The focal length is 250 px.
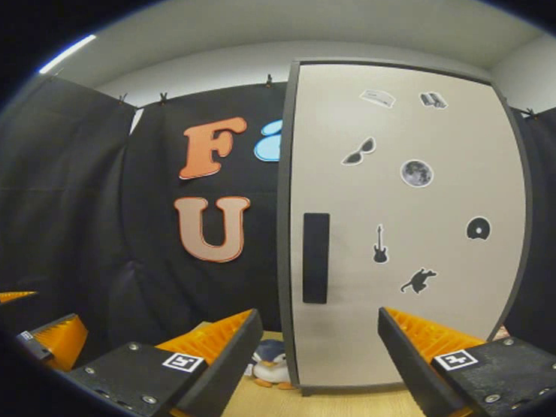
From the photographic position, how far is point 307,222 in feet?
0.972

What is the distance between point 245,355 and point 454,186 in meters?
0.337

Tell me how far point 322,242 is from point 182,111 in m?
1.103

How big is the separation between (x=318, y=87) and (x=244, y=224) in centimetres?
71.2

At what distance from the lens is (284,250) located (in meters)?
0.315

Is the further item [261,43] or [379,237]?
[261,43]

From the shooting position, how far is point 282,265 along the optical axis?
314 millimetres

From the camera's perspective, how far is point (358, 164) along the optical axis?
0.305 metres

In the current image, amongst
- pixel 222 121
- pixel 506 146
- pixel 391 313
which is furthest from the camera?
pixel 222 121

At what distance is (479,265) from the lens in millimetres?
251

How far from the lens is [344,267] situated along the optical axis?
0.301 m

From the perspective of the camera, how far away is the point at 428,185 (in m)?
0.279

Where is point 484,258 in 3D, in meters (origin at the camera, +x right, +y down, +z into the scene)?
(0.303, 0.081, 0.249)

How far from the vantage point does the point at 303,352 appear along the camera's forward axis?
0.320 meters

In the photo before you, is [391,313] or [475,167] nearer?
[391,313]

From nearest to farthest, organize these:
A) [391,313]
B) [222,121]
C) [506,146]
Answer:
[391,313], [506,146], [222,121]

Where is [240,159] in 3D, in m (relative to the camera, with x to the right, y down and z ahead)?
(-0.161, -0.229, 0.971)

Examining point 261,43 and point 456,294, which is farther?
point 261,43

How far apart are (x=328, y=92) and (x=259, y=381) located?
77.9cm

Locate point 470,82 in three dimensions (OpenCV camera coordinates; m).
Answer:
(0.338, -0.281, 0.276)

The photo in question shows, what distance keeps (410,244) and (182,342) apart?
0.967 ft

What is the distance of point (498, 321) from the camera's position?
234 millimetres

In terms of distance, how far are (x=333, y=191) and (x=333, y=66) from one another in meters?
0.261
